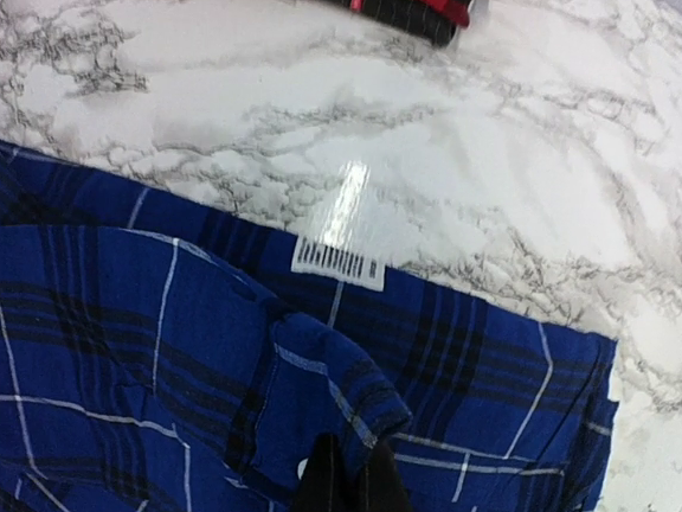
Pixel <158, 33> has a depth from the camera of 24.6 cm.
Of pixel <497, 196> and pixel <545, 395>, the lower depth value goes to pixel <545, 395>.
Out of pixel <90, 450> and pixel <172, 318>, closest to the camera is pixel <172, 318>.
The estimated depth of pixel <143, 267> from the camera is 15.4 cm.
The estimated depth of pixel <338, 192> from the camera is 23.7 cm.
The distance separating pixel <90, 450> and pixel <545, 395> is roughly 25.5 cm.
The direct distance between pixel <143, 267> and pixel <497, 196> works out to 20.5 cm.
